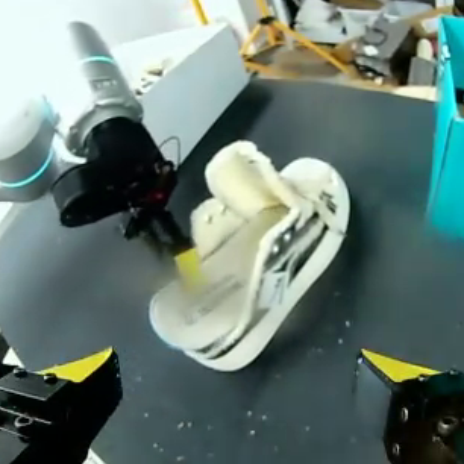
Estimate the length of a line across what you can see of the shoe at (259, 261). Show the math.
True size ≈ 13.0 cm
Edge pixels: (191, 233), (311, 283)
Size in the image = √((311 - 191)² + (283 - 233)²) = 130 px
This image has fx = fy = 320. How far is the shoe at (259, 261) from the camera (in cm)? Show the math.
Depth = focal length · true size / size in the image = 320 · 13.0 / 130 = 32.0 cm
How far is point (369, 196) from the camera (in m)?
0.369
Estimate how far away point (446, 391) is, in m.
0.064
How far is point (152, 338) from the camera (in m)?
0.354
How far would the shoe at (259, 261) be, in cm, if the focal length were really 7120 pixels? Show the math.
Depth = focal length · true size / size in the image = 7120 · 13.0 / 130 = 712.0 cm
